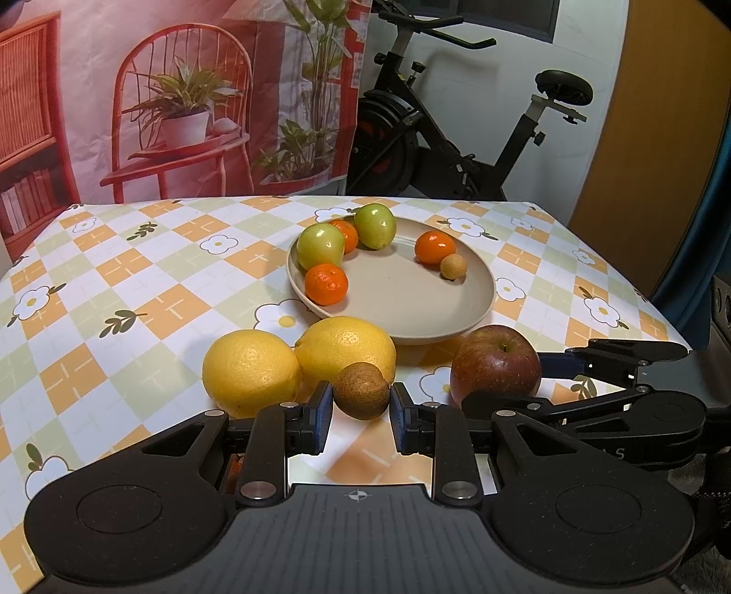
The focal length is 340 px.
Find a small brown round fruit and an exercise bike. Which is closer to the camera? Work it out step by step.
Small brown round fruit: pixel (359, 388), depth ≈ 14.6 cm
Exercise bike: pixel (389, 159), depth ≈ 130.0 cm
Depths: 14.6 < 130.0
Closer: small brown round fruit
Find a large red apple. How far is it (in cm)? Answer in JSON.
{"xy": [496, 359], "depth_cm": 19.4}
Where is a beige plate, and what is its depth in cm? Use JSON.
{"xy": [405, 298], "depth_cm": 31.3}
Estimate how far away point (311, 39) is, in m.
0.83
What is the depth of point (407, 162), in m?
1.27
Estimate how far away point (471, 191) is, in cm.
118.6
